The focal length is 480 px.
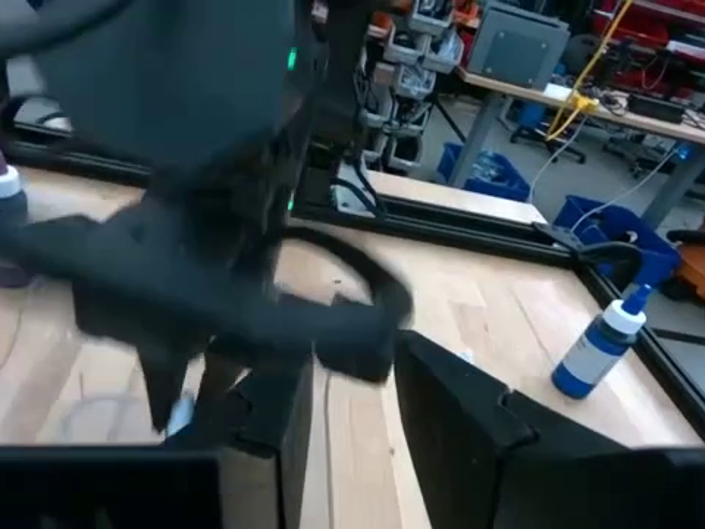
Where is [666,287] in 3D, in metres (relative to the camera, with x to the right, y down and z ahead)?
(1.766, 0.130, 2.833)

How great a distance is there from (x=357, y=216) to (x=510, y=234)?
226 mm

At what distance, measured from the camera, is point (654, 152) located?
4891 millimetres

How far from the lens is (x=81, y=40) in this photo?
0.11 meters

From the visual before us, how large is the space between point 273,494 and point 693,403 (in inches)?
21.53

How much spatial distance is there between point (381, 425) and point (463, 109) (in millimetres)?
4318

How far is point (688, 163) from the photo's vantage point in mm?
2945

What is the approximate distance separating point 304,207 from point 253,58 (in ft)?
1.49

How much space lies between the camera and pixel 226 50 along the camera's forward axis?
0.12m

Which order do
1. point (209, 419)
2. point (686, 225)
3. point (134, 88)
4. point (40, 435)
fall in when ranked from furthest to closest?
point (686, 225)
point (40, 435)
point (134, 88)
point (209, 419)

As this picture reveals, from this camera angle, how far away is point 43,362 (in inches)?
12.55

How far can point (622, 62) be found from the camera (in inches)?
114.40

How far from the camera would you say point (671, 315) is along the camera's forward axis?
2.63m

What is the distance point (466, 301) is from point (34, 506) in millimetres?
524

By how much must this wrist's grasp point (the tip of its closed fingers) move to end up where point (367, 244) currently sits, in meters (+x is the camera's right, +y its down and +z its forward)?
(0.017, -0.043, 0.466)

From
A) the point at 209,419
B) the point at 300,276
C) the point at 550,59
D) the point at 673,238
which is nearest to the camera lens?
the point at 209,419

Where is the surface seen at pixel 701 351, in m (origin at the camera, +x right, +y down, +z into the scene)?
(1.635, 0.413, 2.368)

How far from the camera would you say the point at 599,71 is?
9.592 ft

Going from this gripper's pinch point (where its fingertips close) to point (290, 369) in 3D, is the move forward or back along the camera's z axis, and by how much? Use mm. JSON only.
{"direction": "back", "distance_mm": 29}

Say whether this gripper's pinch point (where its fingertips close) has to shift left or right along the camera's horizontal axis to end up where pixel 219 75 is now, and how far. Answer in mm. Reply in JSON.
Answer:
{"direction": "left", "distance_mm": 35}

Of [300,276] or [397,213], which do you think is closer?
[300,276]

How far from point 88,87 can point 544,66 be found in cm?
250.2

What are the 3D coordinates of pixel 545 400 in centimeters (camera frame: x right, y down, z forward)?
(17.2, 12.2, 43.9)

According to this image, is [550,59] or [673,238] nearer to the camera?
[550,59]

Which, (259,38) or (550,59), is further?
(550,59)

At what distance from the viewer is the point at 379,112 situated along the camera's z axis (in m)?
2.42

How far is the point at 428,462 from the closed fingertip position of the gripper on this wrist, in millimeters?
33
